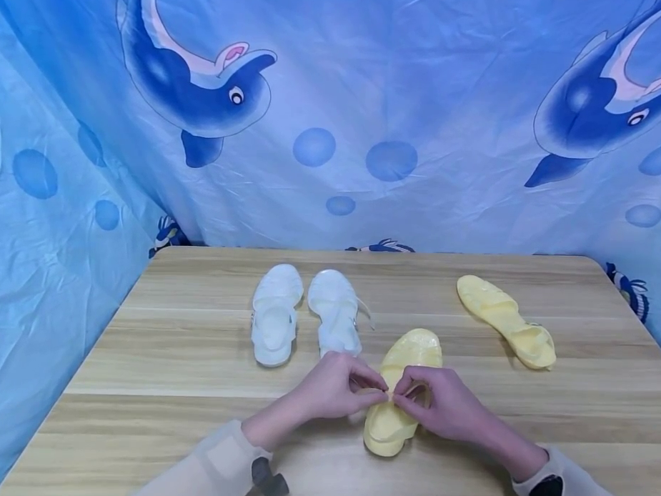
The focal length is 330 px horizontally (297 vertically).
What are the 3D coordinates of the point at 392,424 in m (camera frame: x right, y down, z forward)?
(0.089, 0.282, 0.472)

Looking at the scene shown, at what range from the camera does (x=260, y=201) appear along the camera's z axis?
2.174 ft

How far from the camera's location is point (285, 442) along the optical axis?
0.482m

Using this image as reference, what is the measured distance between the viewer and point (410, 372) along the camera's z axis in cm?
45.6

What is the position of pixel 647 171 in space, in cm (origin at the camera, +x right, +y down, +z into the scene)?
(58.1, -15.5, 56.4)

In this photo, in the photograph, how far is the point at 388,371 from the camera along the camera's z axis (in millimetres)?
524

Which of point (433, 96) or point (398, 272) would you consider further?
point (398, 272)

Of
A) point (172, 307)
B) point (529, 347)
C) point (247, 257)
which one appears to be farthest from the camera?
point (247, 257)

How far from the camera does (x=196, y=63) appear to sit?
0.483 m

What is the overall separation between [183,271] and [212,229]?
115 mm

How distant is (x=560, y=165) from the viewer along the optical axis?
550 mm

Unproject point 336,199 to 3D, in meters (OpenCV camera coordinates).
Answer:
(0.013, -0.104, 0.637)

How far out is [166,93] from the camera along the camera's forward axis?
20.92 inches

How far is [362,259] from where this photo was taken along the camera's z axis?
742 millimetres

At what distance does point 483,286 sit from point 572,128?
1.124 feet

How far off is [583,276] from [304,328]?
602mm

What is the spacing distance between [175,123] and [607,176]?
76.6cm

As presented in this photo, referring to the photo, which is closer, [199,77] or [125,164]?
[199,77]

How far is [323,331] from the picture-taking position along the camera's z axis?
567 millimetres

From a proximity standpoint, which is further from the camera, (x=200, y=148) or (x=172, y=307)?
(x=172, y=307)

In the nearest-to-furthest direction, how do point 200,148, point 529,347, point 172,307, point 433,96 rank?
point 433,96 → point 529,347 → point 200,148 → point 172,307

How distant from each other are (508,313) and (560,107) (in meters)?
0.390

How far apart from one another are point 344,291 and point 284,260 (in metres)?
0.184
